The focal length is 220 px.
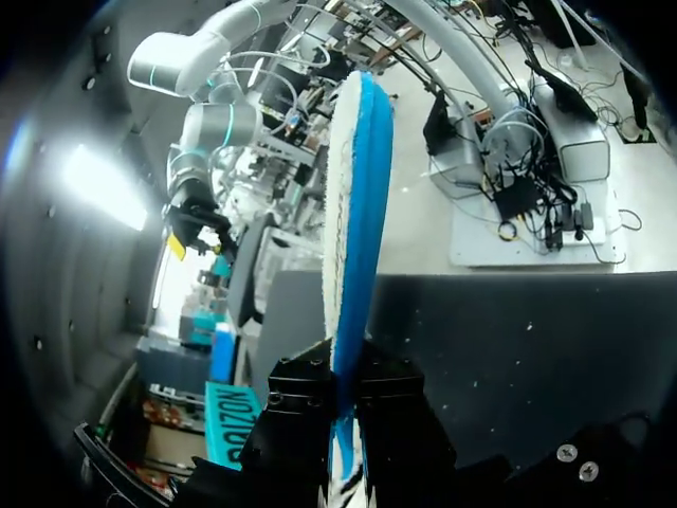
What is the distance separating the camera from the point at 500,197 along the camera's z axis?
0.736 m

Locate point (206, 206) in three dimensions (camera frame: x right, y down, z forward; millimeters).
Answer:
(-239, -93, 326)

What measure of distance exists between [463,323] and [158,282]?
5.430m

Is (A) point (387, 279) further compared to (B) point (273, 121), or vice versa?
(B) point (273, 121)

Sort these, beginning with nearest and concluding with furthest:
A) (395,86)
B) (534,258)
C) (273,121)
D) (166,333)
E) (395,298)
(395,298) < (534,258) < (273,121) < (395,86) < (166,333)

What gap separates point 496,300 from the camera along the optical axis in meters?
0.154

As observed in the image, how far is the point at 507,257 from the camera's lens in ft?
2.270

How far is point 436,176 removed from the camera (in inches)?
32.46

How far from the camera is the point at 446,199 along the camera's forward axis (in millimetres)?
1107

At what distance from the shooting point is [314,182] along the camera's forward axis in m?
2.213

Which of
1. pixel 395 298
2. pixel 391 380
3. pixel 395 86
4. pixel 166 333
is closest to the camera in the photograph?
pixel 391 380

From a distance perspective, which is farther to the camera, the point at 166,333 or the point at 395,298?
the point at 166,333

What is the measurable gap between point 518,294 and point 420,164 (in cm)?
146.1

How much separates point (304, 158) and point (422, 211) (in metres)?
1.333

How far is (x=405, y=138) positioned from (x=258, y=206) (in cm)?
301.0

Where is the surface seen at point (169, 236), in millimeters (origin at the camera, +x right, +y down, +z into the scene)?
(-237, -33, 233)

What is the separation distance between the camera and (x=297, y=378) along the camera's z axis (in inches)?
2.83

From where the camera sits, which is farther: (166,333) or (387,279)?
(166,333)

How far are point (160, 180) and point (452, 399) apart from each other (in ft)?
16.440

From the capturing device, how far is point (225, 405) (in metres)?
0.438

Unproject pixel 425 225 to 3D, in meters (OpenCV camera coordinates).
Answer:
(0.454, -0.195, 1.193)

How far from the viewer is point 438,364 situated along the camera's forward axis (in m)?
0.179

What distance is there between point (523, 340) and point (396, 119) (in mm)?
2247
